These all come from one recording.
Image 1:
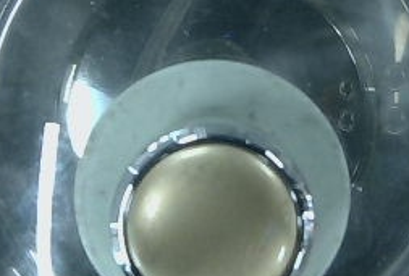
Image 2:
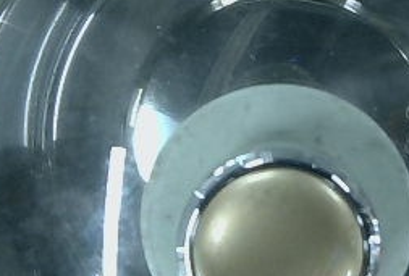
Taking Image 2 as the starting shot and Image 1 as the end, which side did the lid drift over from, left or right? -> Right
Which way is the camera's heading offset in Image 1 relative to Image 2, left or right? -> Right
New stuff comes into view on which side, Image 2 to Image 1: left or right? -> Right
